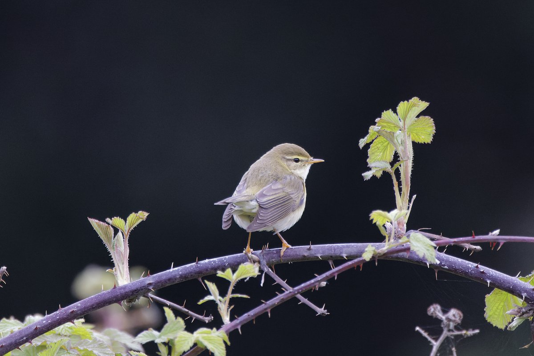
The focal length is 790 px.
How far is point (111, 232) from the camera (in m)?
0.570
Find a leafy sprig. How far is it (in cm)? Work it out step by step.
Location: (118, 241)
Opposite edges: (117, 216), (119, 285)
Size in pixels = sqrt((119 - 117)^2 + (285 - 216)^2) = 69 px
True size ≈ 4.9 cm
Distance = focal length * true size / size in pixels = 790 * 4.9 / 69 = 56.1 cm
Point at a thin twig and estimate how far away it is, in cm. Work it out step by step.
Location: (289, 288)
Opposite edges: (259, 264), (324, 315)
Size in pixels = sqrt((324 - 259)^2 + (315 - 264)^2) = 83 px
True size ≈ 5.3 cm
Distance = focal length * true size / size in pixels = 790 * 5.3 / 83 = 50.4 cm
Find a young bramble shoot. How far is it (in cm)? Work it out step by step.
Location: (384, 154)
Opposite edges: (387, 245), (402, 102)
Size in pixels = sqrt((402 - 387)^2 + (245 - 102)^2) = 144 px
True size ≈ 10.6 cm
Distance = focal length * true size / size in pixels = 790 * 10.6 / 144 = 58.2 cm
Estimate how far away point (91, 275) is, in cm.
67.7
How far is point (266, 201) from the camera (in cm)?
85.4
